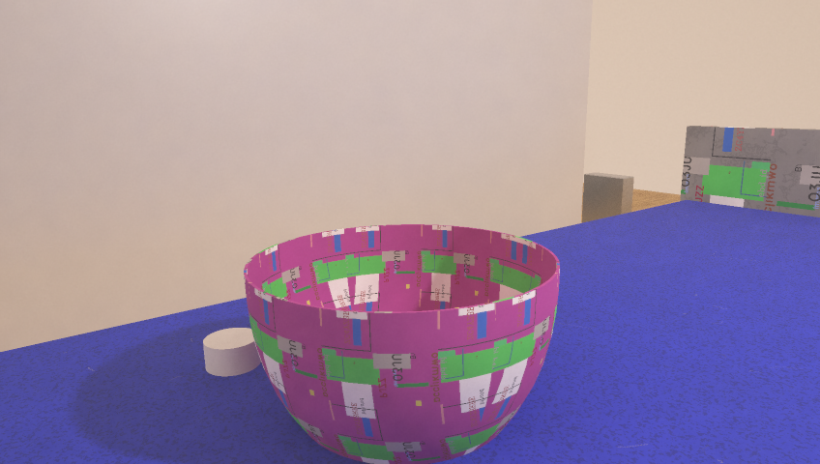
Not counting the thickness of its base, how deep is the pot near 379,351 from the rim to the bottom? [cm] About 9.1 centimetres.
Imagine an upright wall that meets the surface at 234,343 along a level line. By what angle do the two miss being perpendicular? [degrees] About 2 deg.
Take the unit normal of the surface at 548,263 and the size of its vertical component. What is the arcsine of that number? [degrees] About 1 deg.
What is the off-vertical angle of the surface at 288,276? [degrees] About 4 deg.
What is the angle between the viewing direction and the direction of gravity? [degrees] About 77 deg.
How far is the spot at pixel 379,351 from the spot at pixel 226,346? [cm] About 19.0 centimetres.
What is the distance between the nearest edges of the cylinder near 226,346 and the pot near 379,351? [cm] About 3.9 centimetres.
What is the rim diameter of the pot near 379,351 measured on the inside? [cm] About 18.6 centimetres.
